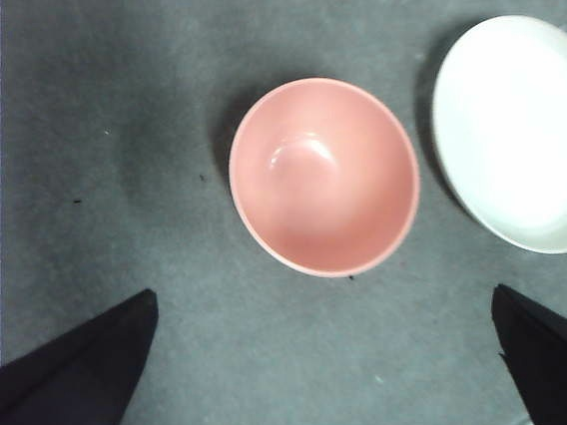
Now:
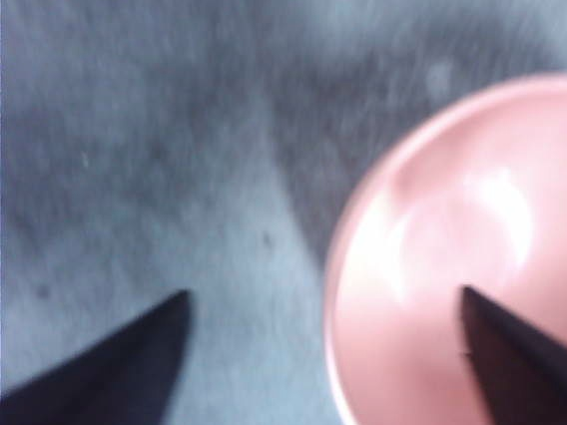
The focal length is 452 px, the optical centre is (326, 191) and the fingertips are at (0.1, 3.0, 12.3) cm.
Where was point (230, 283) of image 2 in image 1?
[180, 200]
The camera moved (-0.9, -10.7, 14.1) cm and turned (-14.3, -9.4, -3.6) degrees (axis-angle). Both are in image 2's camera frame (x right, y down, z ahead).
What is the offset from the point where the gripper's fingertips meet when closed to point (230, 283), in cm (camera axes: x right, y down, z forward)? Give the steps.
Match in image 1: (180, 200)
Lens distortion: small
Corrected for the turn = (180, 200) rotated by (14.3, 9.4, 3.6) degrees = (259, 80)
Parallax in y = 80 - 283 = -203 px
Pixels from centre = 80 - 191 = -111 px
Depth = (focal length * move down - pixels from centre * move ahead) / parallax = (452 * (-10.7) - (-111) * 14.1) / (-203) = (-4836.4 - (-1565.1)) / (-203) = -3271.3 / (-203) = 16.1 cm
Right of the camera = (x - centre x) * depth / focal length = (230 - 326) * 16.1 / 452 = -3.4 cm
Down from the camera = (y - centre y) * depth / focal length = (283 - 191) * 16.1 / 452 = 3.3 cm
From the fingertips = (right, down, depth) - fingertips = (-3.4, 3.3, 16.1) - (0.1, 3.0, 12.3) = (-3.5, 0.3, 3.8) cm
Would closing now pinch that exact spot? no
